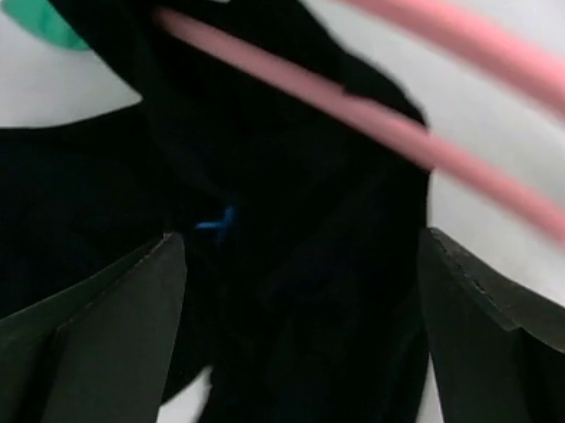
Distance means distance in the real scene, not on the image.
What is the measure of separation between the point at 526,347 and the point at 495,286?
0.027 m

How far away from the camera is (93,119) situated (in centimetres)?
46.2

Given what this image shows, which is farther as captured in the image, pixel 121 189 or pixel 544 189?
pixel 544 189

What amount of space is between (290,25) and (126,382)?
0.610 ft

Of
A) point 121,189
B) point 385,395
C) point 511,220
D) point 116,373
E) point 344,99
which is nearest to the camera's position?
point 116,373

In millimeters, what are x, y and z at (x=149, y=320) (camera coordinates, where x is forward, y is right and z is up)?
(121, -27, -22)

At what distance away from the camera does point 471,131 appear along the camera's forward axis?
0.498m

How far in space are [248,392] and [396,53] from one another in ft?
1.089

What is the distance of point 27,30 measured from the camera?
510 millimetres

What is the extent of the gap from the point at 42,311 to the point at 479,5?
0.564 meters

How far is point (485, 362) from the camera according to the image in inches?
3.53

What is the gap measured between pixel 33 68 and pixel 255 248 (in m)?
0.269

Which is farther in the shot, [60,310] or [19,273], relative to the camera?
[19,273]

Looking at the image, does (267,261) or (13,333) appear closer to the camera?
(13,333)

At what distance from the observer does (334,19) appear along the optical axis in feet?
1.752

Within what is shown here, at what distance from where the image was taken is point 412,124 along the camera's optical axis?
25.5 cm

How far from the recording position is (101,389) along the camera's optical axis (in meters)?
0.096

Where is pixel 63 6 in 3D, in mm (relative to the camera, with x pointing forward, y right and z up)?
(277, -107, 101)

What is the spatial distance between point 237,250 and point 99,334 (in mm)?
303

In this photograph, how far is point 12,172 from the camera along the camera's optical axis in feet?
1.417

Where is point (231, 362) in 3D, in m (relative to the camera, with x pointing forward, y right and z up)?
(0.378, -0.032, -0.097)

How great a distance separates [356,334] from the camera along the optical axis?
393mm

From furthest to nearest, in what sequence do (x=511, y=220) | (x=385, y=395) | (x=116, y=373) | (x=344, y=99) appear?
(x=511, y=220)
(x=385, y=395)
(x=344, y=99)
(x=116, y=373)
